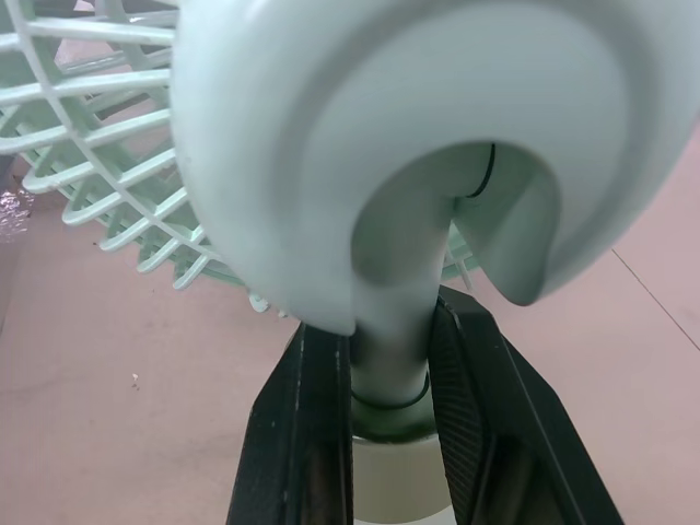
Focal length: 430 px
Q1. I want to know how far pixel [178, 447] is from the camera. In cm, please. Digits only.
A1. 18.6

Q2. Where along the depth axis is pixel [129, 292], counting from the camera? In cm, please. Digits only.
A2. 24.1

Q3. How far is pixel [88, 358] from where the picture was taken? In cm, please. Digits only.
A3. 21.5

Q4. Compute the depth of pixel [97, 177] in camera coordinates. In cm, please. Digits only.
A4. 7.2

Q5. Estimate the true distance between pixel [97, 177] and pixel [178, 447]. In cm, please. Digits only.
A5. 15.2

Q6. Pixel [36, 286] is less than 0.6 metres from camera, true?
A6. yep

